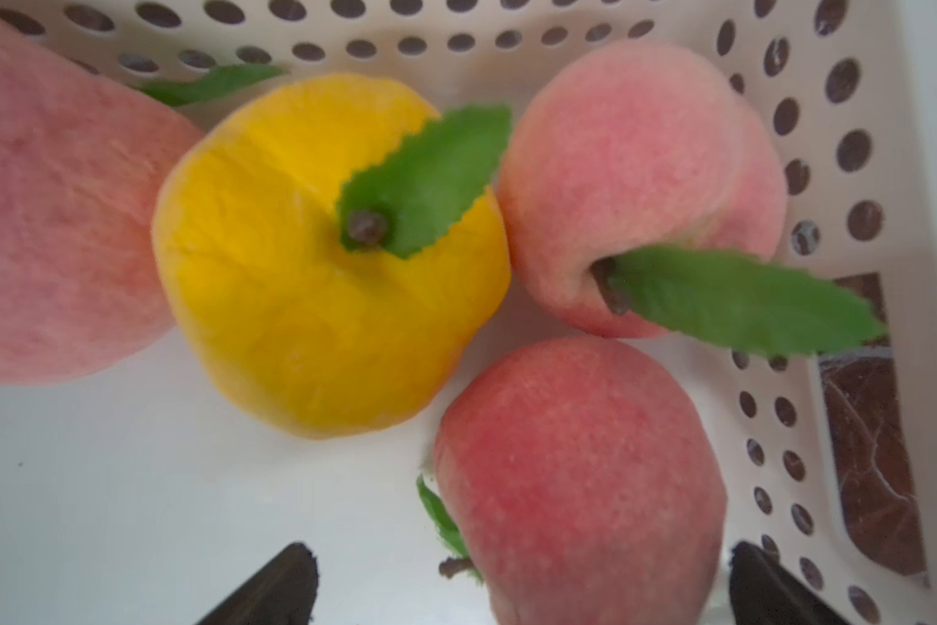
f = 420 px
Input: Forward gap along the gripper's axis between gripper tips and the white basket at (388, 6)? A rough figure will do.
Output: 7 centimetres.
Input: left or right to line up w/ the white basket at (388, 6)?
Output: Left.
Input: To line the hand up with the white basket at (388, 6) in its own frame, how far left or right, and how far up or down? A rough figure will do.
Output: Left by 4 centimetres, then up by 11 centimetres.
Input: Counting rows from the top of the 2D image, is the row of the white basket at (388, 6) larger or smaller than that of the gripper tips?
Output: Smaller.
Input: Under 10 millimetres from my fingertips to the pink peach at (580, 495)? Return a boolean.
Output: False
